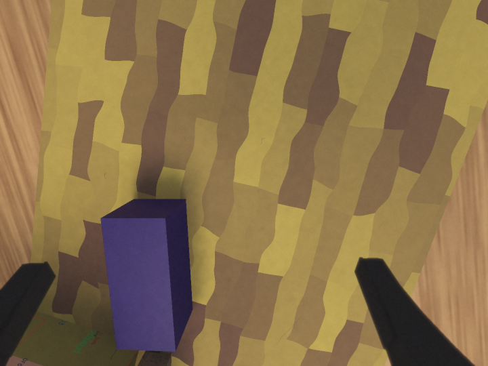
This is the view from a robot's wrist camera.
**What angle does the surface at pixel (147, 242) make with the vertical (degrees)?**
roughly 90 deg

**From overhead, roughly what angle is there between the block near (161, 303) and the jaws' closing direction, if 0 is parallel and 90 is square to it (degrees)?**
roughly 89 deg

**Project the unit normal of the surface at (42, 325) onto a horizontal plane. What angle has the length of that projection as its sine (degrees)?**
roughly 90 deg

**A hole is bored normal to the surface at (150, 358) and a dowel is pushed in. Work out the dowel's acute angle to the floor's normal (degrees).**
roughly 90 deg

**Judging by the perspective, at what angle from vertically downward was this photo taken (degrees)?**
roughly 12 deg

